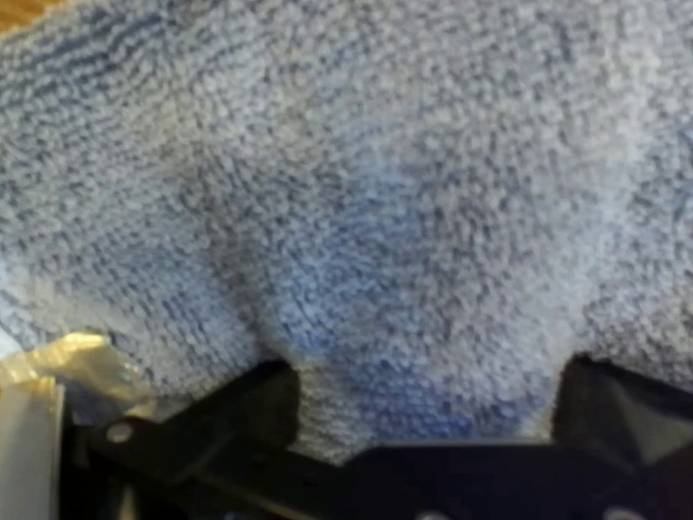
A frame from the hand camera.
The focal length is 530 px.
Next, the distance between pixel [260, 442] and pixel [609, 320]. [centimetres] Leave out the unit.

8.4

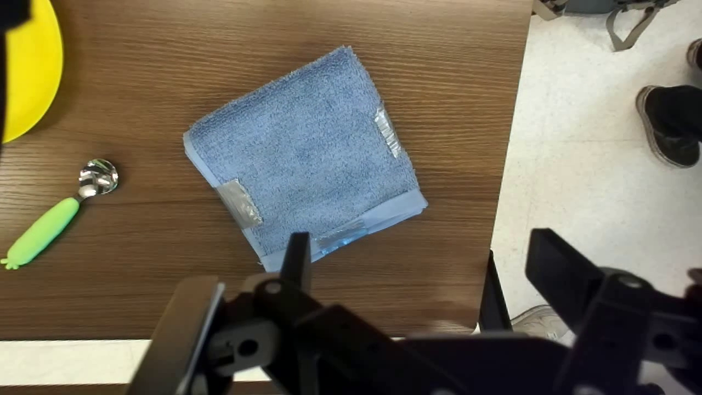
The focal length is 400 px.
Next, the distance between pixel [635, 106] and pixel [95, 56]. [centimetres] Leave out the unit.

128.8

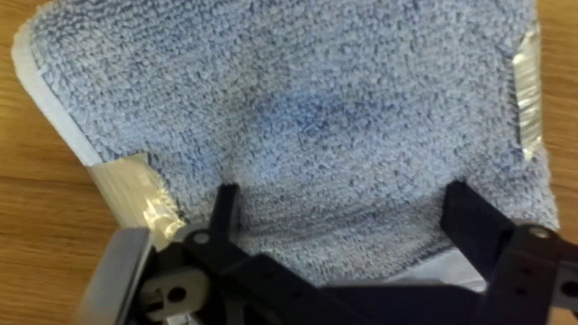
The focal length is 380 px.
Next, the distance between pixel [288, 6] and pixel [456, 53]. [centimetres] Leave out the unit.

6.4

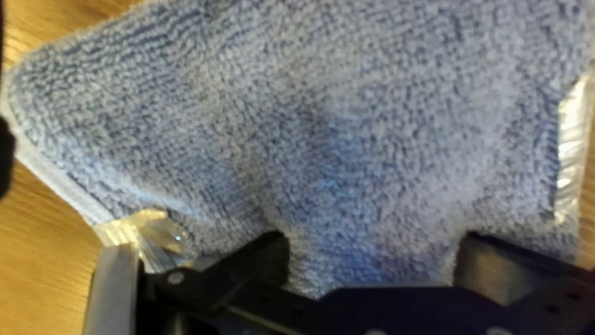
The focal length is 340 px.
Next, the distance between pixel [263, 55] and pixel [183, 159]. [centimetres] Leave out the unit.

4.8

